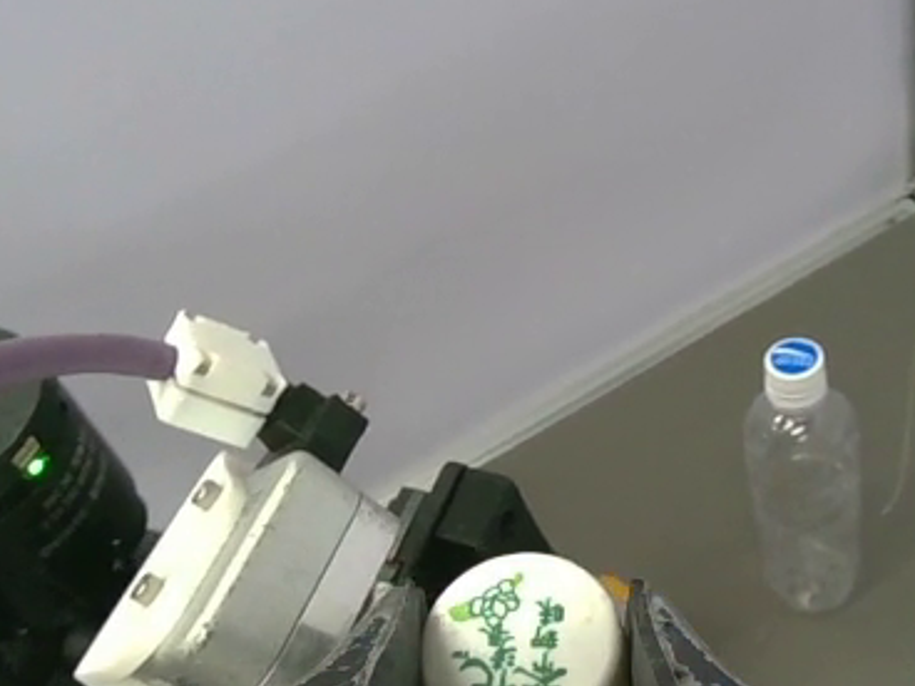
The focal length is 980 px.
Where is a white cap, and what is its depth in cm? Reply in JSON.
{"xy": [794, 361], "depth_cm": 49.8}
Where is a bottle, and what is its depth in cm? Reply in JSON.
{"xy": [799, 431], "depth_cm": 52.3}
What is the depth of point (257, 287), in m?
0.701
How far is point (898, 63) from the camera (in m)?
0.838
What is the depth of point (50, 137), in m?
0.578
